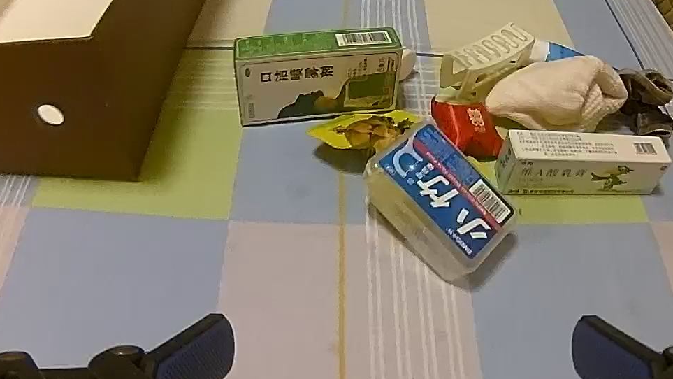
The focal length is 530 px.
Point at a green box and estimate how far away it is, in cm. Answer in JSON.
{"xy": [319, 84], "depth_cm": 33.1}
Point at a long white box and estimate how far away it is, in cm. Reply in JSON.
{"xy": [585, 170], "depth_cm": 32.4}
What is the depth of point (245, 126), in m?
0.336
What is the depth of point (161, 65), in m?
0.322
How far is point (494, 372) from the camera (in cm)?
26.1
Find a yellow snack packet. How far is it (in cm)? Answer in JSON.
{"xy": [360, 130], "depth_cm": 32.2}
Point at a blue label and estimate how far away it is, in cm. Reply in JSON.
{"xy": [443, 202], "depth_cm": 27.5}
